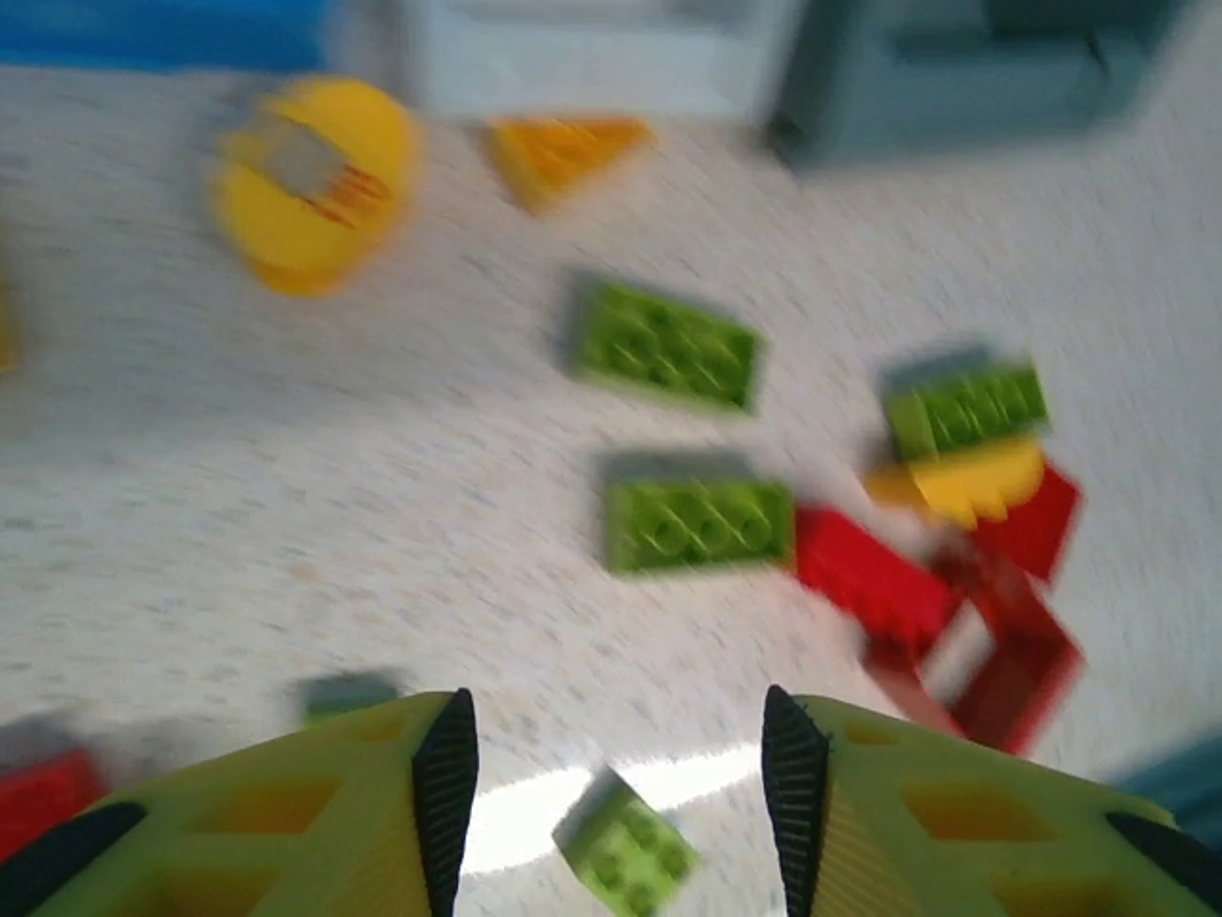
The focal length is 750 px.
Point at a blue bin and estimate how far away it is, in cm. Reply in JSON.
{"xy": [273, 37], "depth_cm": 20.0}
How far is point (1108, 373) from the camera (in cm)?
35.0
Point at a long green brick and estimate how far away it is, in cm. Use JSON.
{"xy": [646, 342], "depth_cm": 25.1}
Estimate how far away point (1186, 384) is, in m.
0.367
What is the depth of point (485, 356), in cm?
25.5
